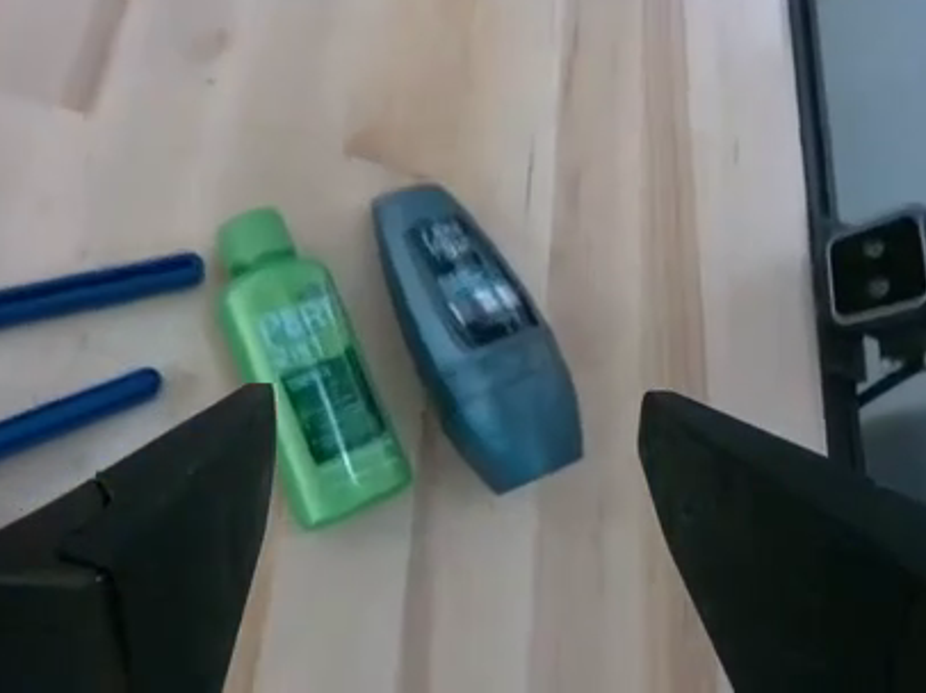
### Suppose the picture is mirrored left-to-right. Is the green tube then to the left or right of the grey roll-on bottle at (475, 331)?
right

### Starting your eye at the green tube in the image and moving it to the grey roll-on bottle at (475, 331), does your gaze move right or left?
right

